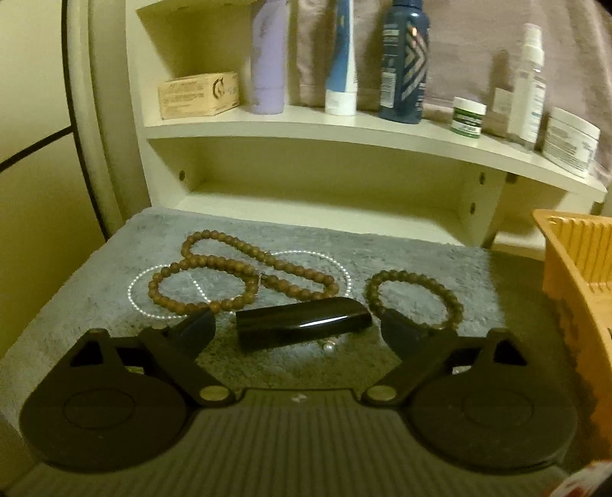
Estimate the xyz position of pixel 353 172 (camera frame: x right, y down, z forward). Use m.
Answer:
(0.061, -0.080, 0.312)

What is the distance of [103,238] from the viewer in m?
0.39

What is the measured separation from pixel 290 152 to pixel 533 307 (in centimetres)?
29.4

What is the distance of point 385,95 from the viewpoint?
0.22 metres

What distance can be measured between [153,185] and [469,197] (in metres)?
0.34

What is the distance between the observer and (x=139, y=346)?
0.257 ft

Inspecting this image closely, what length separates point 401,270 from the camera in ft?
0.67

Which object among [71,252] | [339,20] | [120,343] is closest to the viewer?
[120,343]

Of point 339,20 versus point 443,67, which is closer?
point 339,20

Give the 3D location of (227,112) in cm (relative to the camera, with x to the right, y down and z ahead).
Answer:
(-7.1, -12.8, 25.3)

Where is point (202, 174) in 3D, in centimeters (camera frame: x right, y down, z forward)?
(-12.7, -8.9, 35.0)

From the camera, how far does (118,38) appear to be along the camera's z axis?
0.25 meters

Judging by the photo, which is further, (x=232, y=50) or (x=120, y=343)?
(x=232, y=50)

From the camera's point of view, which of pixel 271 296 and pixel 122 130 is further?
pixel 122 130

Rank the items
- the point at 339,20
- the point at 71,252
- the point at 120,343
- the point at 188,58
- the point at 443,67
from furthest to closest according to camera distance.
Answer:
the point at 71,252, the point at 188,58, the point at 443,67, the point at 339,20, the point at 120,343

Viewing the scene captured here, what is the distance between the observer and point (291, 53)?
241mm

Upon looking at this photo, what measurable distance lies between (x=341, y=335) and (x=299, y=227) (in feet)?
0.39

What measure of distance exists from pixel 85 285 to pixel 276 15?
0.904ft

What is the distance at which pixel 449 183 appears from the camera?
29.1 cm

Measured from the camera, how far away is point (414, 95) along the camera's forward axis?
0.676 feet

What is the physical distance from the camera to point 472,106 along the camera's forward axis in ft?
0.64

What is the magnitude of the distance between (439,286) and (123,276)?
0.804 feet

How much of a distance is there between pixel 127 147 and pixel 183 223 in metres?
0.21
